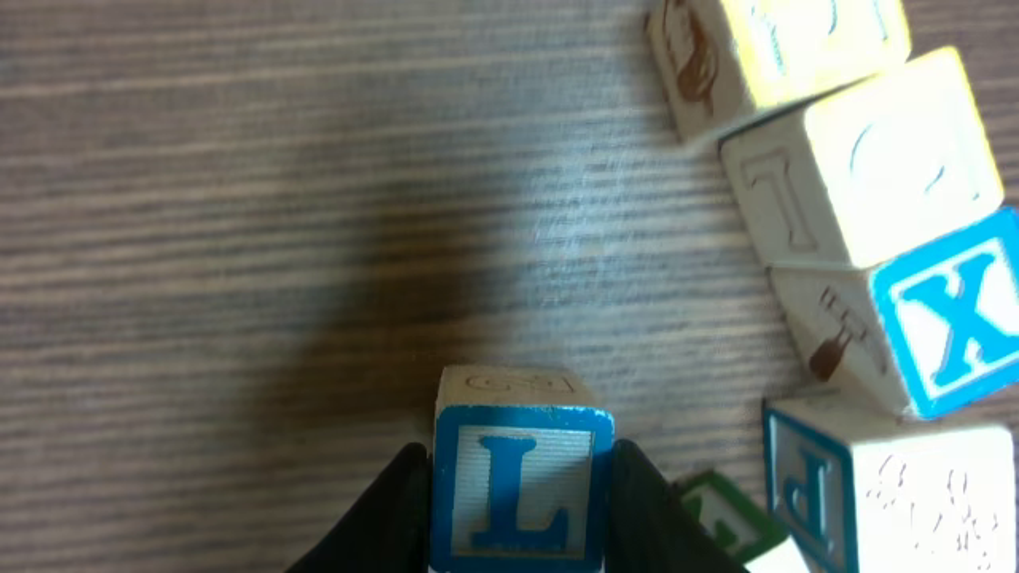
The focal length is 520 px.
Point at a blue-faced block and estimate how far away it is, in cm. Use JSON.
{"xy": [526, 435], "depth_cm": 8.3}
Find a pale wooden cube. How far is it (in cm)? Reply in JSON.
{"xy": [889, 487], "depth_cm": 9.1}
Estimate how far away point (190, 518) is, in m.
0.112
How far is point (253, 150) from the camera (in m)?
0.108
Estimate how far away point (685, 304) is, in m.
0.117
